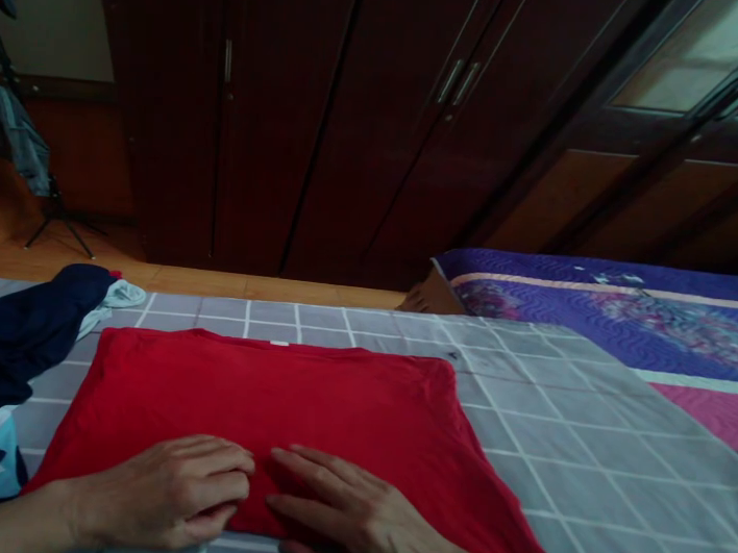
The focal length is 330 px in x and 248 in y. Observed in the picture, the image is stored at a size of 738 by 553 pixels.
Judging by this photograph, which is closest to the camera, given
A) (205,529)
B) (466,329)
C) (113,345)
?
(205,529)

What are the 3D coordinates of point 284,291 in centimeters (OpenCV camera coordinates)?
(-41.0, 9.6, 166.1)

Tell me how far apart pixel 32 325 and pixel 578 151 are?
167.4cm

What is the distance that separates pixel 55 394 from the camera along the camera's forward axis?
0.774ft

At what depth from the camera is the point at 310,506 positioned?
0.687 feet

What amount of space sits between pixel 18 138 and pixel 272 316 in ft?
5.026

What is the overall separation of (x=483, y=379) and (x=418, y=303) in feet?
2.725

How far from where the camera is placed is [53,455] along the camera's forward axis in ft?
0.592

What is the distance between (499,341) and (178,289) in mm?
1466

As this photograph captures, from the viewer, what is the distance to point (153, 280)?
1469mm

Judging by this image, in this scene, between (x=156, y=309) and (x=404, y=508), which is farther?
(x=156, y=309)

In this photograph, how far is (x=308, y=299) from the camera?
5.434 feet

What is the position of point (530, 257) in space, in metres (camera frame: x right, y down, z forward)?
(0.480, -0.066, 1.334)

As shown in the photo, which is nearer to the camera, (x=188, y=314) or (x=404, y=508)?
(x=404, y=508)

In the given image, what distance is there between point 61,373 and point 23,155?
1515 millimetres

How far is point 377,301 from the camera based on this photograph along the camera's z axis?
178.7 cm

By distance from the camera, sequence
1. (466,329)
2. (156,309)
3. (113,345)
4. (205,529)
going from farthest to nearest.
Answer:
1. (466,329)
2. (156,309)
3. (113,345)
4. (205,529)

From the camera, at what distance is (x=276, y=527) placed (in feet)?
0.694

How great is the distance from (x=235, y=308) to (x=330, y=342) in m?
0.151

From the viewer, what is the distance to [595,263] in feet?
4.532

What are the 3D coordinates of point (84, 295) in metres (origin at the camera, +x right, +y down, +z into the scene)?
(-0.348, 0.025, 0.322)

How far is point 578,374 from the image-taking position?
1.751 ft
